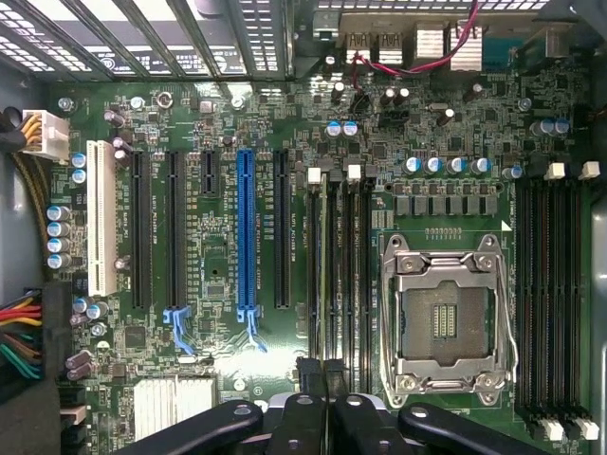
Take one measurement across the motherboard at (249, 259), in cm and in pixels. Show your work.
Physical size ≈ 30.7 cm
Opposite edges: (53, 260), (583, 259)
Size in the image = √((583 − 53)² + (260 − 259)²) = 530 px
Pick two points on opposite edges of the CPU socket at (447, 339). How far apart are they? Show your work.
Physical size ≈ 8.3 cm
Opposite edges: (446, 251), (449, 391)
Size in the image = √((449 − 446)² + (391 − 251)²) = 140 px
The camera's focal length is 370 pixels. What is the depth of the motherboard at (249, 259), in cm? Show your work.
Depth = focal length × physical size ÷ size in the image = 370 × 30.7 ÷ 530 = 21.4 cm
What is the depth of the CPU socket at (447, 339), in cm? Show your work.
Depth = focal length × physical size ÷ size in the image = 370 × 8.3 ÷ 140 = 21.9 cm
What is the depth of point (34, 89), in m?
0.21
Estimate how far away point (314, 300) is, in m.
0.22
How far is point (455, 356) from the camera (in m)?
0.22
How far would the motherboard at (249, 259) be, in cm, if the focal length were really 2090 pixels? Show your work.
Depth = focal length × physical size ÷ size in the image = 2090 × 30.7 ÷ 530 = 121.1 cm
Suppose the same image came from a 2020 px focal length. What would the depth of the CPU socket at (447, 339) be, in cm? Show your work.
Depth = focal length × physical size ÷ size in the image = 2020 × 8.3 ÷ 140 = 119.8 cm
